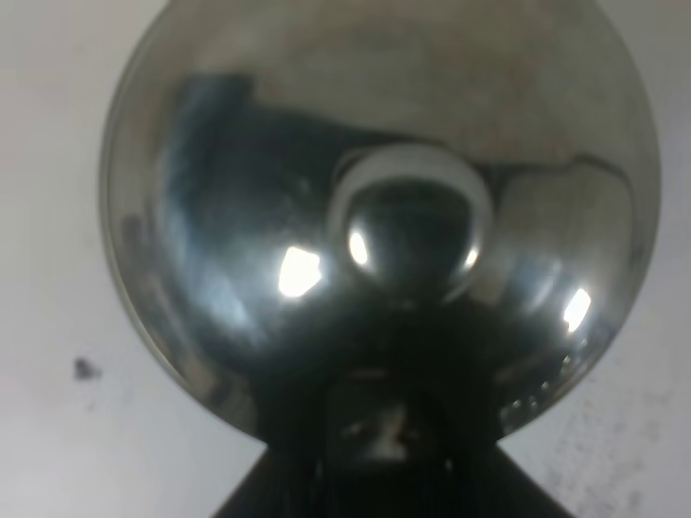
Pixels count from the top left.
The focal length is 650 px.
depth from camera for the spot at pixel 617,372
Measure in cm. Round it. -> 29 cm.
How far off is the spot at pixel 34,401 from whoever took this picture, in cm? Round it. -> 26 cm.
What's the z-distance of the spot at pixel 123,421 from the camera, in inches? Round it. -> 4 in.
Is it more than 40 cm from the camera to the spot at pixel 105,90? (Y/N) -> N.
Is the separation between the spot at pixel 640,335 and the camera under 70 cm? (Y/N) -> Y.
